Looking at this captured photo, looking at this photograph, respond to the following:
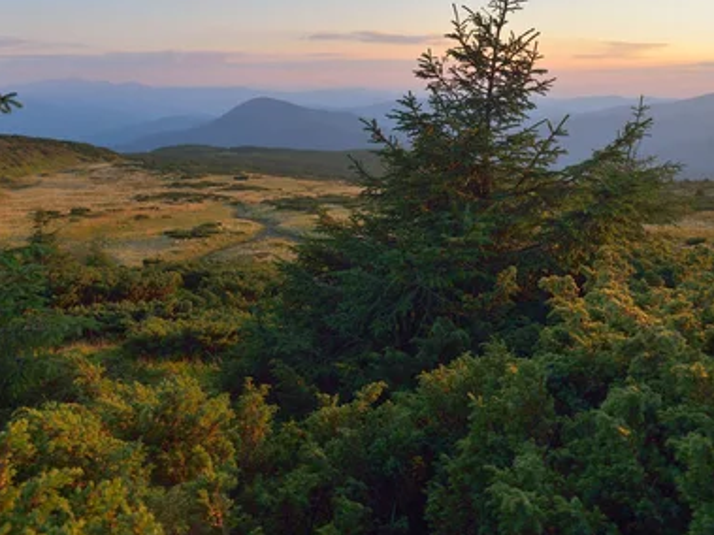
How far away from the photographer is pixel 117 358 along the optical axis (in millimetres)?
14158

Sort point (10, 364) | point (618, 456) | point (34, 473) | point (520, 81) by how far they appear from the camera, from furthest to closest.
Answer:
point (520, 81), point (10, 364), point (34, 473), point (618, 456)

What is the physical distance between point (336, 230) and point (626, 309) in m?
6.69

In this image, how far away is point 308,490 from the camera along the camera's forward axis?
222 inches

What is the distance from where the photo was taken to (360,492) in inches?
229

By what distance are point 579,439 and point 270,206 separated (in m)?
53.4

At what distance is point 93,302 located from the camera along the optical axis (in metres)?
20.9

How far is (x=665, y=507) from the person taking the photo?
13.1 ft

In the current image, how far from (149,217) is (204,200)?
44.1 feet

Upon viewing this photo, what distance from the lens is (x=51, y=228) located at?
4079cm

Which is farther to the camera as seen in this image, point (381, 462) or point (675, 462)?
point (381, 462)

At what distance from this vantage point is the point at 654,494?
13.4 ft

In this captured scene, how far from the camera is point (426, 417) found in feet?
21.3

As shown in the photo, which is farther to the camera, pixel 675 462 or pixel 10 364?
pixel 10 364

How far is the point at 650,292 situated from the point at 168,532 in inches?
267

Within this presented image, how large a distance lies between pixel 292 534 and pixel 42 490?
8.33ft

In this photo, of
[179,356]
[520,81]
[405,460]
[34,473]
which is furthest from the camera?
[179,356]

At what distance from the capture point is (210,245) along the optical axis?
120ft

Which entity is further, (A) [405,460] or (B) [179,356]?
(B) [179,356]

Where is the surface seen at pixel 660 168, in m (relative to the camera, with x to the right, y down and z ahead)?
(5.86, -1.93, 11.18)

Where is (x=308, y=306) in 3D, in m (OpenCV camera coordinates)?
(-1.07, 0.82, 11.83)

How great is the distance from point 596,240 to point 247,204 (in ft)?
167

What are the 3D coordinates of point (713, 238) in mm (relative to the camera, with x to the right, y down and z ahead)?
(14938, -1261, 24478)
